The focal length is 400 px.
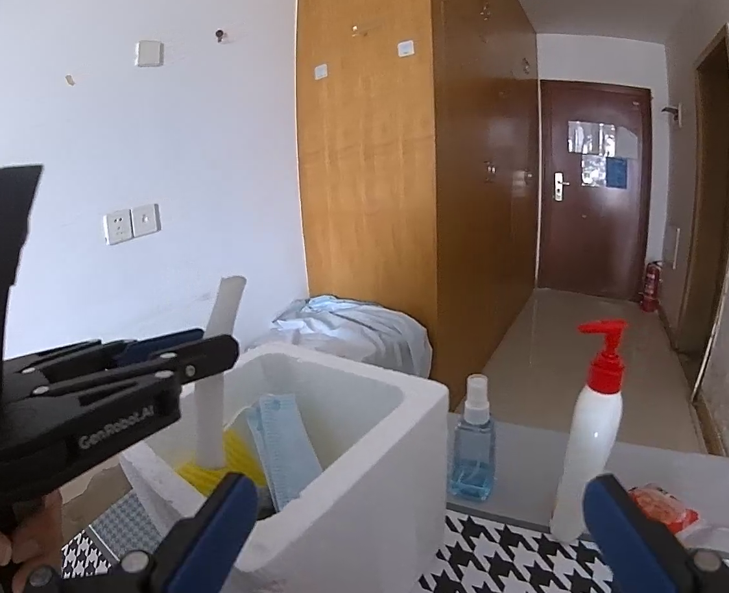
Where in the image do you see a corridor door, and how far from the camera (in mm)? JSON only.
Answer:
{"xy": [595, 187], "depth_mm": 3016}

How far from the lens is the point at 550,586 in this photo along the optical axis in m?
0.224

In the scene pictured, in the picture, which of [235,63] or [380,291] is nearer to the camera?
[235,63]

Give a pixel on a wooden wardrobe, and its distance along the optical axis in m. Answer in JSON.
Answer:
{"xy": [368, 148], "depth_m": 1.386}

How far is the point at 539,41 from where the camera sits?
9.461 ft

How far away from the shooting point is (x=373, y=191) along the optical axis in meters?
1.421

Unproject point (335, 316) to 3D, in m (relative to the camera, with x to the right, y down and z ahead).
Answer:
(-0.109, 0.076, 1.504)

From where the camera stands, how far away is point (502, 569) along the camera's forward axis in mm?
252

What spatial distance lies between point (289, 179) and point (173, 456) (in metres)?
1.413

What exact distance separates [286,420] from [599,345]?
8.340 feet

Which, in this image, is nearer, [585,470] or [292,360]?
[585,470]

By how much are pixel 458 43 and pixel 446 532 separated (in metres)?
1.643

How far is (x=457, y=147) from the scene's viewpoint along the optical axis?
1440 mm

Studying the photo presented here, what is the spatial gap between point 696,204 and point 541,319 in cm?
146.2

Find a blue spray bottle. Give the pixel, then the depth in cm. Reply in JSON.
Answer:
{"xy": [475, 446], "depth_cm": 32.3}

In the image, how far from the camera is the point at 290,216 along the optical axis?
5.150 ft

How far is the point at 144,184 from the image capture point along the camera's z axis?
1.009 metres

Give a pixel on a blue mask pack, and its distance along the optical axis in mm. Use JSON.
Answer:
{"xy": [283, 446], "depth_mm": 289}

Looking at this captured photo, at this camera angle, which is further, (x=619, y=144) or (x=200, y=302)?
(x=619, y=144)

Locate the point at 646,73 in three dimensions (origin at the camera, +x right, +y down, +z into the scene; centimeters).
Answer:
(232.7, -213.3, 244.5)

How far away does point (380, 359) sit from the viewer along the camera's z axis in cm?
125.3

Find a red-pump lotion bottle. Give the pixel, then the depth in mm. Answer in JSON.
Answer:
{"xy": [591, 440], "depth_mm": 237}
